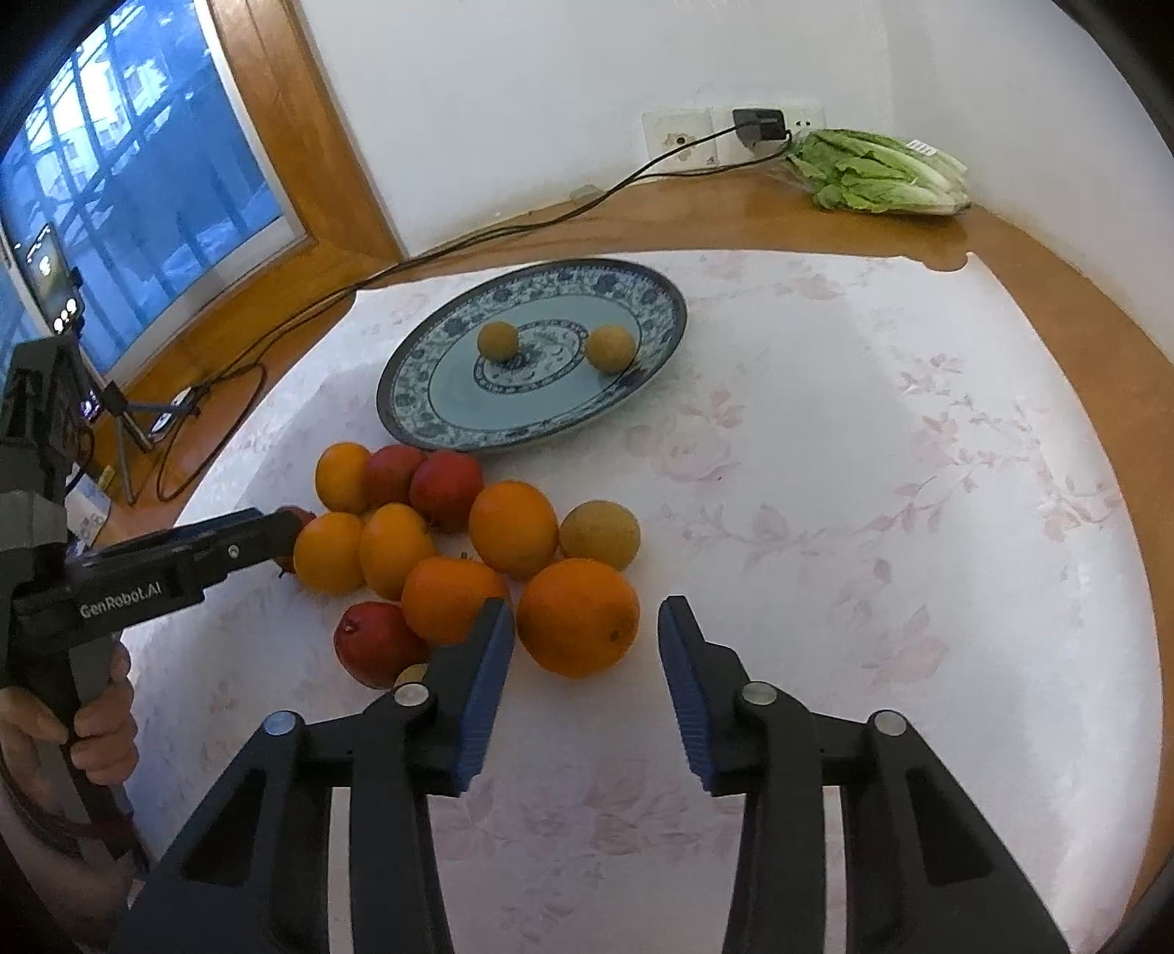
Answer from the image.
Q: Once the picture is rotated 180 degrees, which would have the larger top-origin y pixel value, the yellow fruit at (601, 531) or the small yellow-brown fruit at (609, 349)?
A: The small yellow-brown fruit
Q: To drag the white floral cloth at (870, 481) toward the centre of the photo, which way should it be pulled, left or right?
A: Left
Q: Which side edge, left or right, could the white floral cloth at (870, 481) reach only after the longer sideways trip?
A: Left
